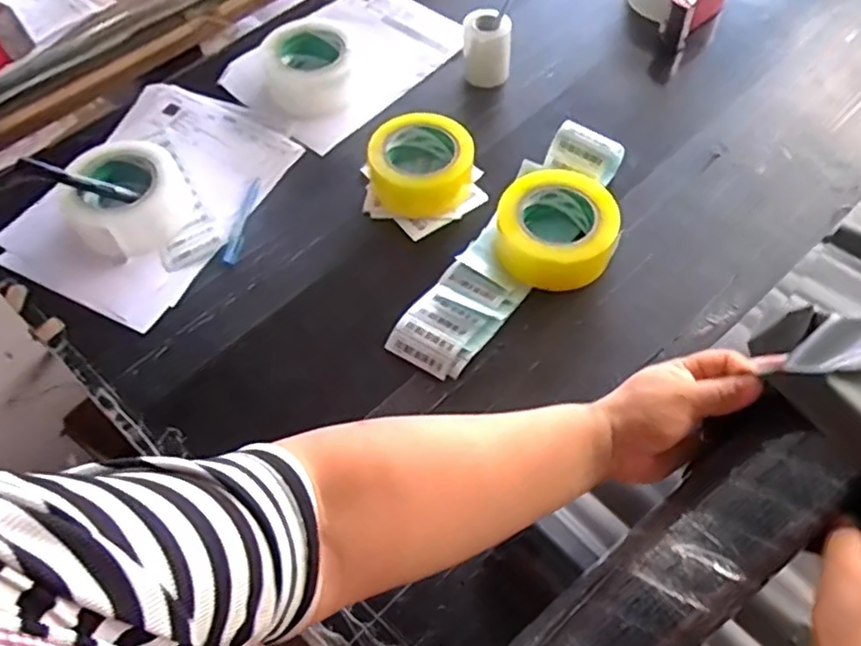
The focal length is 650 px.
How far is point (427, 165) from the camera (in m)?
0.70
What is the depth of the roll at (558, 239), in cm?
68.9
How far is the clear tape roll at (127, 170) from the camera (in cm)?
71.6
